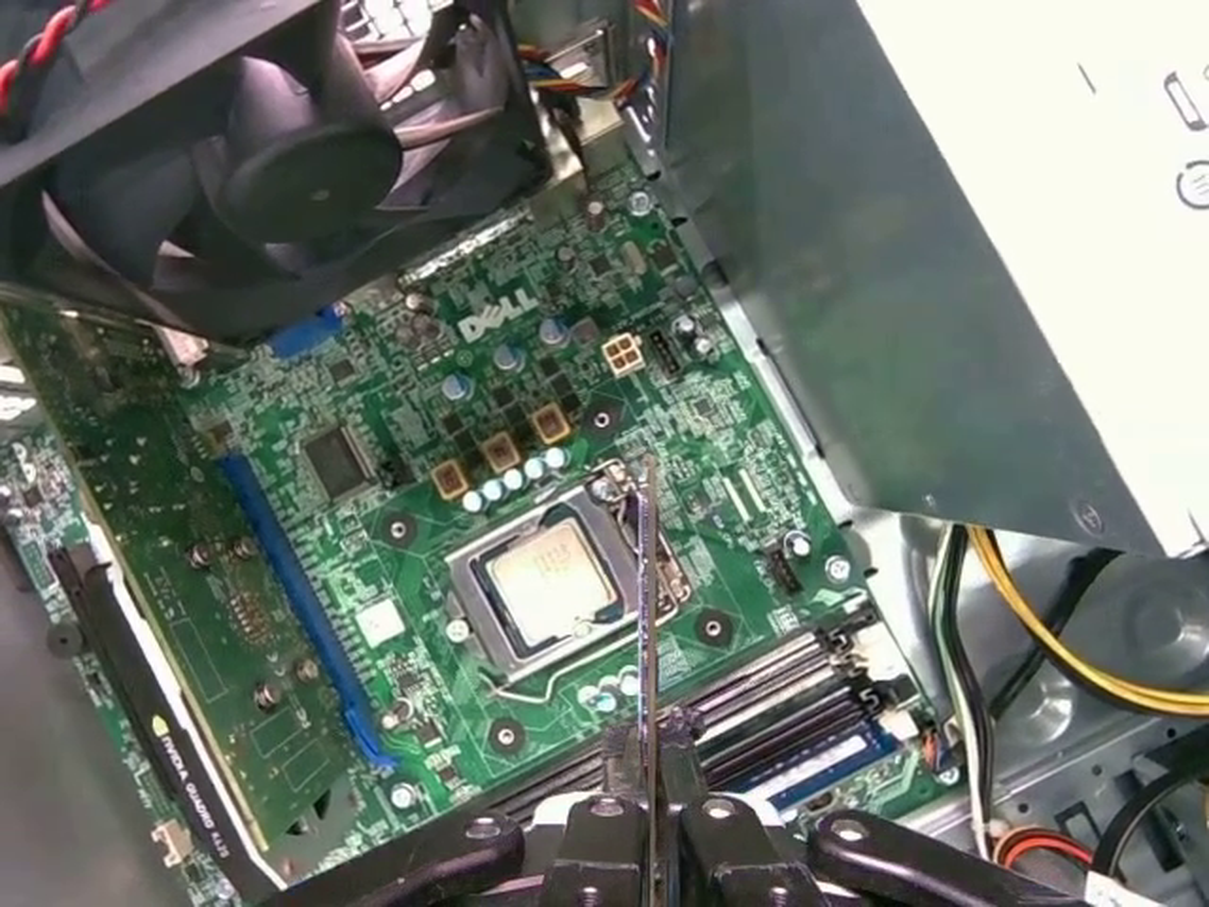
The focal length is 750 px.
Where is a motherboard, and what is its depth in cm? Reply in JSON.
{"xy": [367, 520], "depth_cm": 24.5}
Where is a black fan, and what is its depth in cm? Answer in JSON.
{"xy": [257, 189], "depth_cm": 13.6}
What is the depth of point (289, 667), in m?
0.214
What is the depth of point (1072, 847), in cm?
20.1
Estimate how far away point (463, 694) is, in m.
0.242
